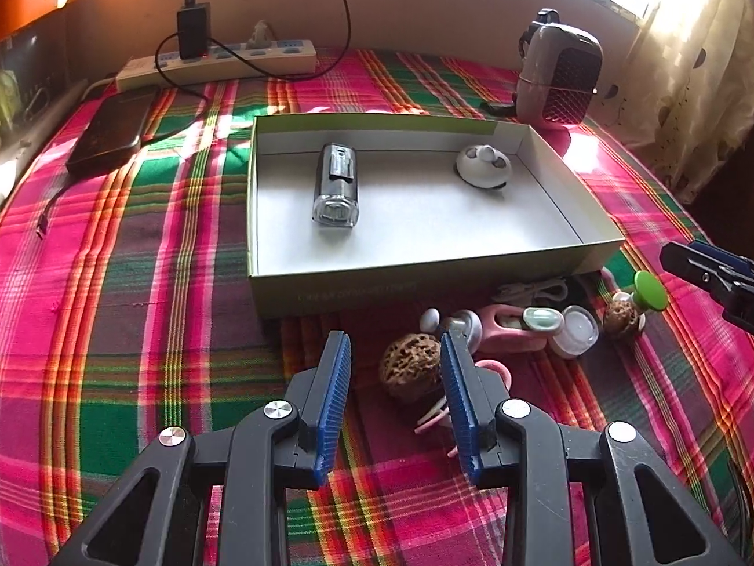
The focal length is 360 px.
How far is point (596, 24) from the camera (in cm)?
52.5
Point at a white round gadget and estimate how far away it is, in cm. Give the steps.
Pixel: (482, 165)
Endpoints: (459, 153), (507, 180)
Size in pixels = √((507 - 459)² + (180 - 153)²) = 55 px
Real size ≈ 4.5 cm
Depth = focal length · real size / size in pixels = 360 · 4.5 / 55 = 29.5 cm
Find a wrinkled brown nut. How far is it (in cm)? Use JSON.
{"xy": [408, 369], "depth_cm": 14.0}
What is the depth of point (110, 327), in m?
0.144
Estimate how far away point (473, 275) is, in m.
0.185
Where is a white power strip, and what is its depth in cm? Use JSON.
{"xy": [289, 55], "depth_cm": 36.3}
